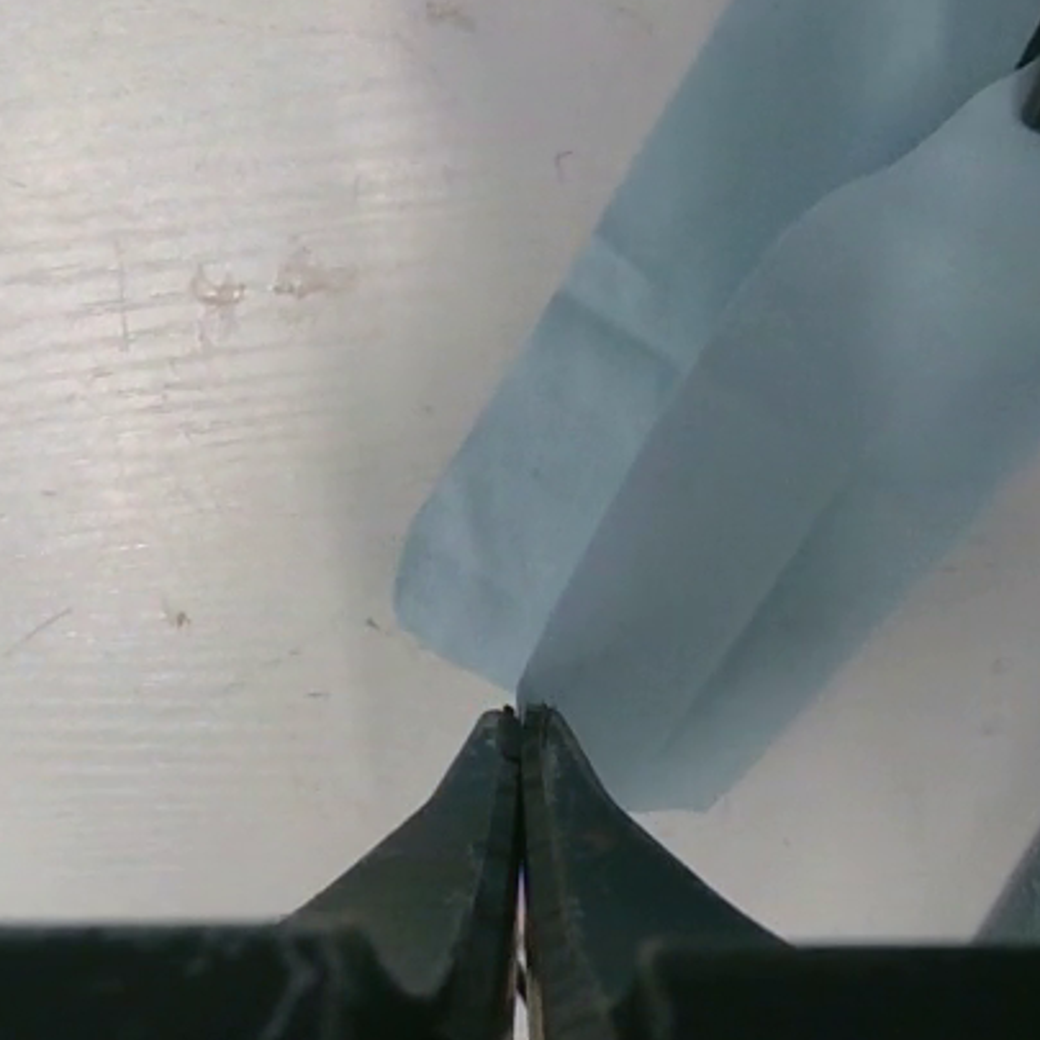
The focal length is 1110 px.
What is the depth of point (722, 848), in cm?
20.7
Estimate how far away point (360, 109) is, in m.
0.158
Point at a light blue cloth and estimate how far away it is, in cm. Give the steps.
Location: (766, 414)
Opposite edges: (512, 684), (1012, 78)
Apparent size = √((1012 − 512)² + (684 − 78)²) = 786 px
Real size ≈ 11.9 cm
Depth = focal length × real size / apparent size = 1110 × 11.9 / 786 = 16.8 cm
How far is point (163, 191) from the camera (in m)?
0.162
